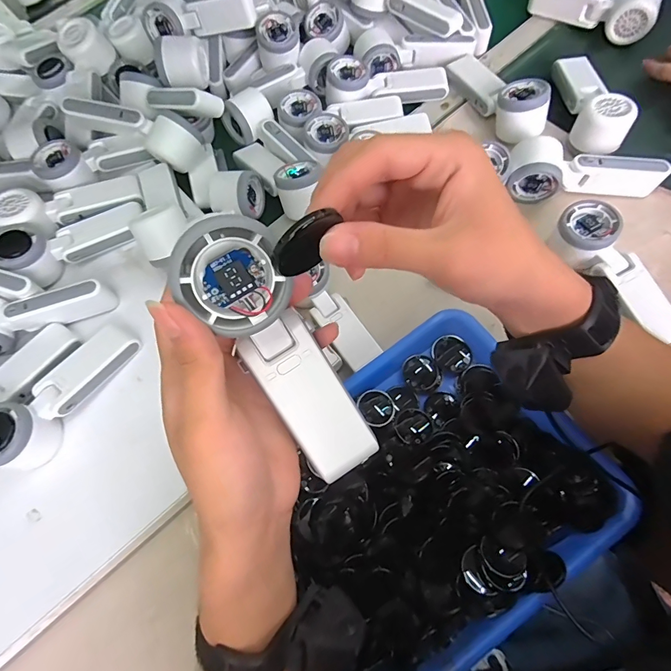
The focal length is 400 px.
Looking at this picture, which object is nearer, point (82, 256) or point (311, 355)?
point (311, 355)

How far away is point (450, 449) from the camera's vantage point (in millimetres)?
379

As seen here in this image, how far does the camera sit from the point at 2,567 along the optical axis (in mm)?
369

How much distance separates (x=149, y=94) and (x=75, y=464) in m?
0.447

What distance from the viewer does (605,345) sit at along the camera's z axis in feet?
0.819

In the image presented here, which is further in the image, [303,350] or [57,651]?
[57,651]

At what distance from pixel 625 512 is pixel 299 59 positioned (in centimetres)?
66.6

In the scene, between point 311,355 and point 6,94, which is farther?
point 6,94

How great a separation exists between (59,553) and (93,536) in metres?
0.030

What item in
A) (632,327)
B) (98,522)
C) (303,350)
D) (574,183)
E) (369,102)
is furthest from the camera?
(369,102)

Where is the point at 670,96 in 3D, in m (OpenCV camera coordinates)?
(0.428, -0.306, 0.509)

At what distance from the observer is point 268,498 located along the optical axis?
20.7cm

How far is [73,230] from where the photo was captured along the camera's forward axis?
475mm

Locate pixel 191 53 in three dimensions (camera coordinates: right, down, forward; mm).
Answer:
(-180, -352, 497)

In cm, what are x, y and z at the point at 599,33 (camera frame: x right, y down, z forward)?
(37.1, -42.4, 55.9)

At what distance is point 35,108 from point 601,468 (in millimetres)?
825

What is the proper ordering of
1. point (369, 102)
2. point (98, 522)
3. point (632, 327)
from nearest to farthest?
point (632, 327) → point (98, 522) → point (369, 102)

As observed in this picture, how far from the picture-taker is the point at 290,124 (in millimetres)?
517

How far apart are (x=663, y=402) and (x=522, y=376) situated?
149 mm

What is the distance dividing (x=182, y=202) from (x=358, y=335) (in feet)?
0.923

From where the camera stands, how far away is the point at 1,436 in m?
0.363

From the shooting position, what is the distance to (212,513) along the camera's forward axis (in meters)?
0.192

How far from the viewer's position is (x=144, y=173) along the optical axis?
1.671 feet
